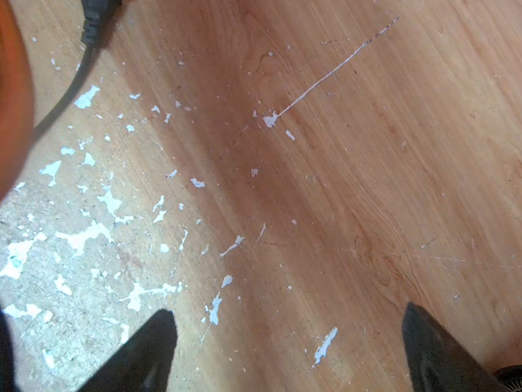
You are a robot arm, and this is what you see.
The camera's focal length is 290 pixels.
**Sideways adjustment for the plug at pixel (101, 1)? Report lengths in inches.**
5.8 left

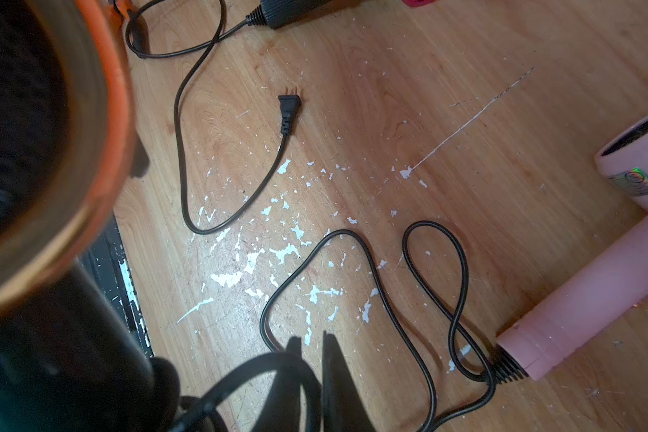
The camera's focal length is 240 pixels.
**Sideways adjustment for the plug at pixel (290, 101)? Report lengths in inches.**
1.2 left

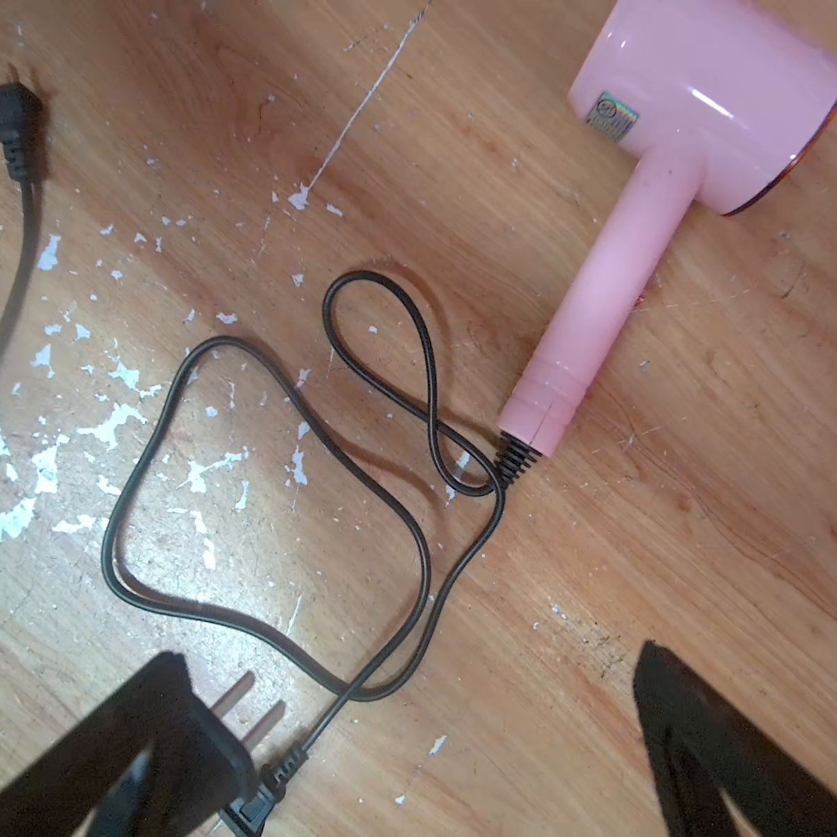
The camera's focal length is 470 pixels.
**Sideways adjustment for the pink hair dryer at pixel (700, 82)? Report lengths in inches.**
5.3 right

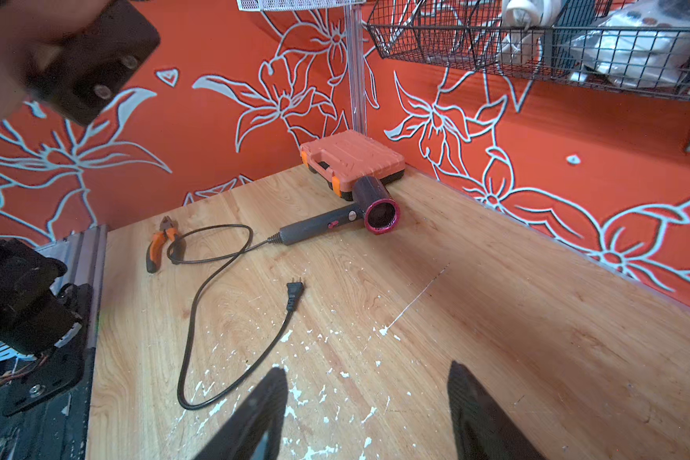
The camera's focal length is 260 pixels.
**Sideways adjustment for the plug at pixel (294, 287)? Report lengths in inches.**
4.9 left

